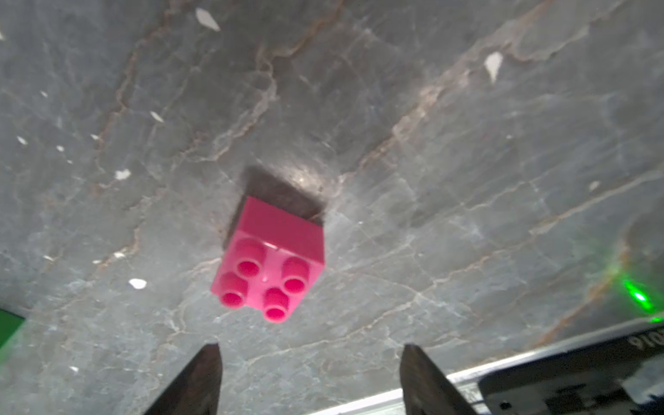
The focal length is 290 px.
Find the distance between point (x=440, y=32) and the camera. (Unit: inches) Reply in plain English.
Answer:
Looking through the camera, point (x=440, y=32) is about 3.1 in away.
Is distance camera to point (x=254, y=86) smaller than 7.4 in? True or false?
Answer:
True.
Is it more than 3.9 in from the camera to point (x=107, y=356)? True or false?
Answer:
True.
Point (x=168, y=114) — depth? (Unit: inches) Reply in plain English.
Answer:
The scene depth at point (x=168, y=114) is 3.4 in.
